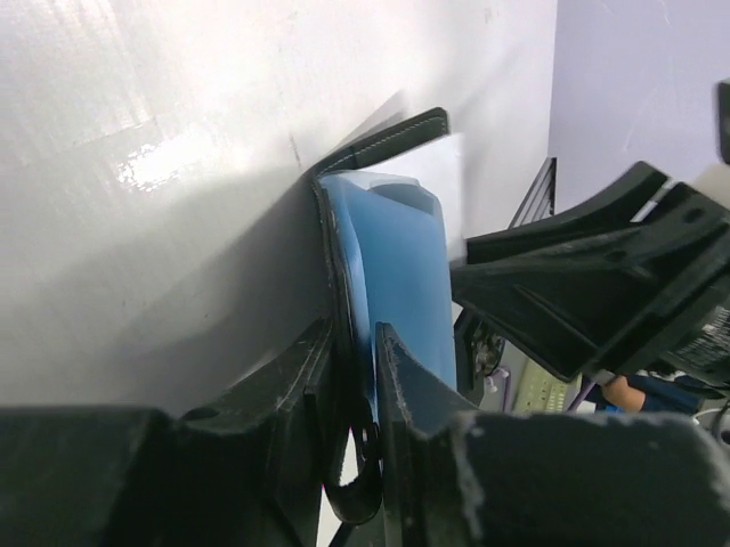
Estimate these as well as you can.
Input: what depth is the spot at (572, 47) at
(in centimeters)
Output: Looks like 56.4 cm.
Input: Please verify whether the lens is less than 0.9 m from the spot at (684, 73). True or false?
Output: true
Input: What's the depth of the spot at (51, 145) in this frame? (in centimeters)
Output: Approximately 9.0 cm.
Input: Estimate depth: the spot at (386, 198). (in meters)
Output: About 0.157 m from the camera.
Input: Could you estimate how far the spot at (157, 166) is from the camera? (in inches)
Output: I'd estimate 4.4 in.
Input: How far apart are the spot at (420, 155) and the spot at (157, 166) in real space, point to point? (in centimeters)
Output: Close to 11.8 cm.
